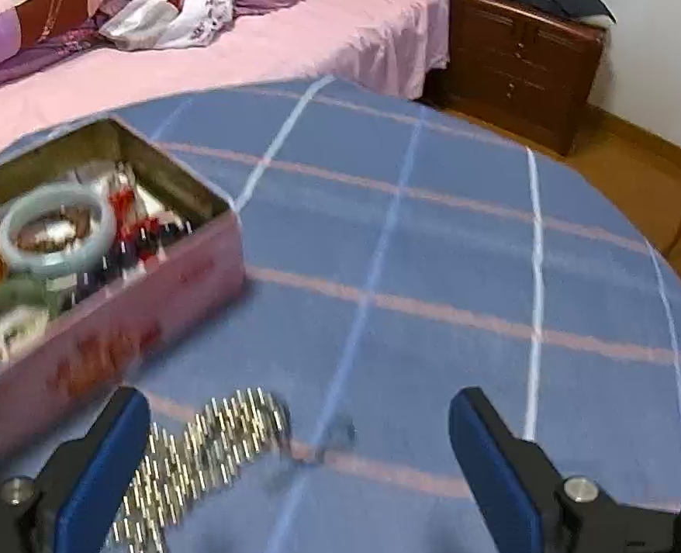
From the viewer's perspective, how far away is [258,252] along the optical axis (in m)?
0.258

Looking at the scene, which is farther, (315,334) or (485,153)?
(485,153)

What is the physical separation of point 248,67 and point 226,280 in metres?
0.672

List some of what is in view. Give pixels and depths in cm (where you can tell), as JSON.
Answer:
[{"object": "bench", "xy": [463, 243], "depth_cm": 27.1}, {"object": "silver bead chain", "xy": [192, 461]}]

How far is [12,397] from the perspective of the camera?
15.2 cm

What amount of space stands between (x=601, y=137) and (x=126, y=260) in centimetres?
191.8

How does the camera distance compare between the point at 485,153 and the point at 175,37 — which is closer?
the point at 485,153

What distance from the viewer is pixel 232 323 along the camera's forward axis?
0.227m

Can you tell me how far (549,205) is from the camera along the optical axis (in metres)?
0.298

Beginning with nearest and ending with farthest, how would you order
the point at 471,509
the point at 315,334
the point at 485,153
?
the point at 471,509 → the point at 315,334 → the point at 485,153

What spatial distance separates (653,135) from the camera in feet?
5.244

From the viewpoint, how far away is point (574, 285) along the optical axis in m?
0.252

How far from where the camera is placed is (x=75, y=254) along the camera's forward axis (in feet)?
0.724

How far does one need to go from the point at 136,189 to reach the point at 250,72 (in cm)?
56.7

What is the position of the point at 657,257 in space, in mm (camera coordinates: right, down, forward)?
(215, -11, 270)

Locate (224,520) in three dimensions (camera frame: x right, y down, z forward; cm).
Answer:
(-4.2, 9.4, 16.2)

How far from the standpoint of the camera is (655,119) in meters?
1.565

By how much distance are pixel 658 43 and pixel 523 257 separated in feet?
5.925
